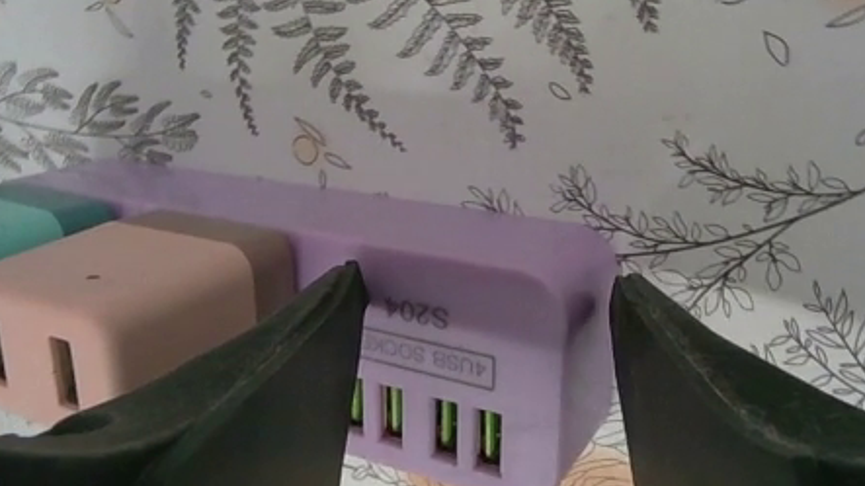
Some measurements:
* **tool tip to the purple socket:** 1.0 centimeters
